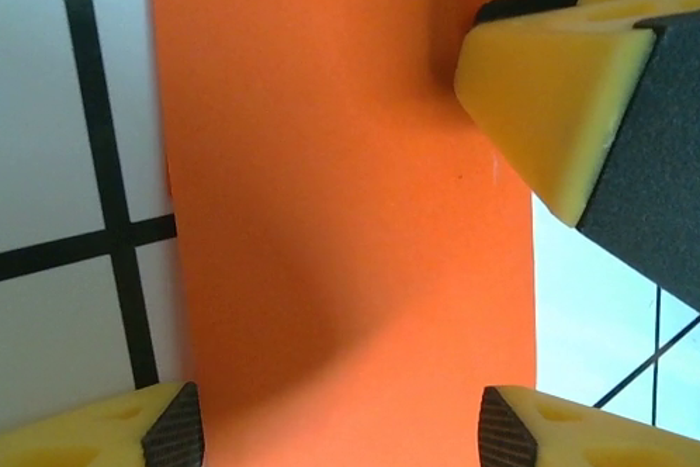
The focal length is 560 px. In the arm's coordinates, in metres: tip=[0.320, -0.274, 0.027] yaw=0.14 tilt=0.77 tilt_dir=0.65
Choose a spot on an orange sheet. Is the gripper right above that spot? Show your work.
Orange sheet: at (356, 245)
Where the gripper would land: (281, 376)
Gap right in the image: about 0.017 m
Gap up in the image: about 0.024 m
Image right, in the arm's axes = (cos(yaw), sin(yaw)) = (cos(0.14), sin(0.14)) = (0.990, 0.140)
Image up, in the arm's axes = (-sin(yaw), cos(yaw)) = (-0.140, 0.990)
Move = gap right * image right + gap up * image up = 0.017 * (0.990, 0.140) + 0.024 * (-0.140, 0.990) = (0.013, 0.026) m
New position = tip + move = (0.320, -0.274) + (0.013, 0.026) = (0.333, -0.248) m
Length of the move = sqrt(0.013^2 + 0.026^2) = 0.029 m
Lined up (within 0.02 m)? 0.029 >= 0.02, so no
